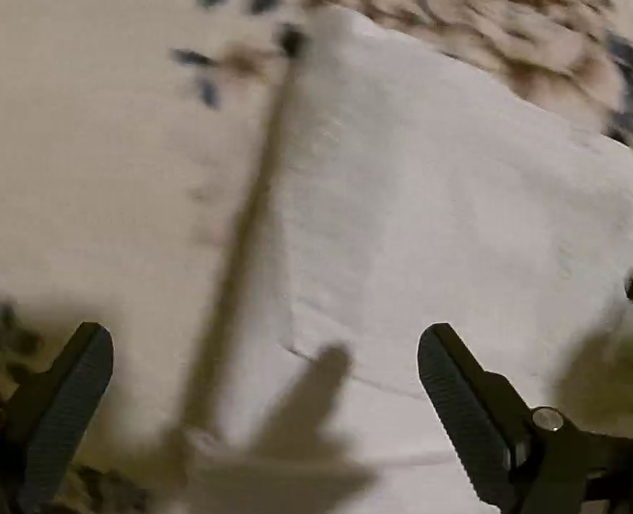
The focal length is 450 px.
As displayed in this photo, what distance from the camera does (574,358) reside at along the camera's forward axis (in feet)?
0.691

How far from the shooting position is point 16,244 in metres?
0.193

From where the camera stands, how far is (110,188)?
0.206 m

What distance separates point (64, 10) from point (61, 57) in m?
0.040

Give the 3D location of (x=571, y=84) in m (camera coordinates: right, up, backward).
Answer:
(0.200, 0.124, -0.279)

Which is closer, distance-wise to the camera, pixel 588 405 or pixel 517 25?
pixel 588 405

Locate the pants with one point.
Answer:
[463,206]

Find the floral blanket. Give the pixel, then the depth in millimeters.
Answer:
(44,149), 202 millimeters

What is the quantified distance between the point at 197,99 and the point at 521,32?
246mm

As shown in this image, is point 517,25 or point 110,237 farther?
point 517,25

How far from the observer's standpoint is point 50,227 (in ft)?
0.647

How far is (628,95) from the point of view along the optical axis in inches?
11.65

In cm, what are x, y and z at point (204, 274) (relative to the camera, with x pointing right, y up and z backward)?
(-5.4, -0.9, -20.7)

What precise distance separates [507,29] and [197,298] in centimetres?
28.5

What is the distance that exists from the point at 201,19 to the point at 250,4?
3.2cm

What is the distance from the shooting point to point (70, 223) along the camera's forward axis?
0.200 m

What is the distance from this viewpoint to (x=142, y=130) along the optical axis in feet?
0.700

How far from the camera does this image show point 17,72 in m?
0.205

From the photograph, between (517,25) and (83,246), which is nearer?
(83,246)
